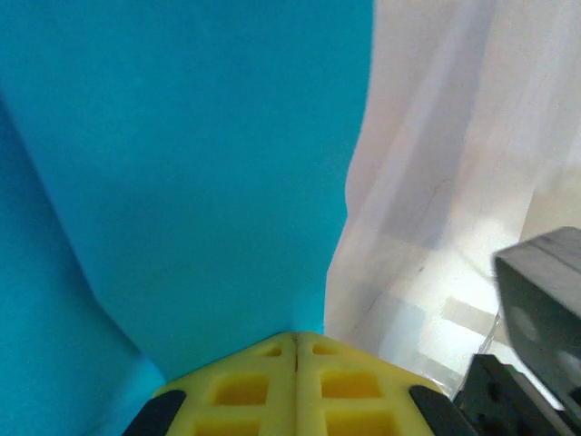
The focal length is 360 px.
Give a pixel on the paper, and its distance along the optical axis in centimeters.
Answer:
[182, 182], 6.0 centimeters

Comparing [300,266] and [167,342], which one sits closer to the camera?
[167,342]

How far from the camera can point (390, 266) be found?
0.460ft

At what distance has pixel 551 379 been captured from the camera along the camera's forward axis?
0.329ft

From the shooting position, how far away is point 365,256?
0.119 meters

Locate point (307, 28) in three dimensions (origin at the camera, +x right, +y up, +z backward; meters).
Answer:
(0.003, 0.037, -0.069)

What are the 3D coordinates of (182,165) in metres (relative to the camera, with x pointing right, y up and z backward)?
(-0.018, 0.009, -0.059)

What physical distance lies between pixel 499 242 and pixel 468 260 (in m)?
0.130

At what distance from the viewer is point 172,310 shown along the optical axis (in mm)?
66

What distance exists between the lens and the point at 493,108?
0.198 meters

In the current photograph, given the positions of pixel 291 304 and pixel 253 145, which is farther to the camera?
pixel 291 304

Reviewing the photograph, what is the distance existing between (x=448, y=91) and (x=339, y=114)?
0.077 metres

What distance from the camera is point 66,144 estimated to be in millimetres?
46

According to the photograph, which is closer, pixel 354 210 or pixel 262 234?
pixel 262 234

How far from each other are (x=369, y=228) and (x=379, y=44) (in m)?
0.054

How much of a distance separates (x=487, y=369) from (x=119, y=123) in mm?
148

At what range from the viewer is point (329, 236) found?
0.094 m

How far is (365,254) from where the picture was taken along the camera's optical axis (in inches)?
4.67
